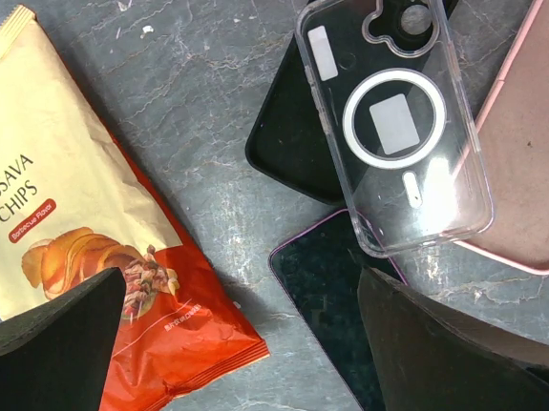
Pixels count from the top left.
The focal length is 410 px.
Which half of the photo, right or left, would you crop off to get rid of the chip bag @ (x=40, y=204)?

Left

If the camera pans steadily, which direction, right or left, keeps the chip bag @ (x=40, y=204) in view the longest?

Left

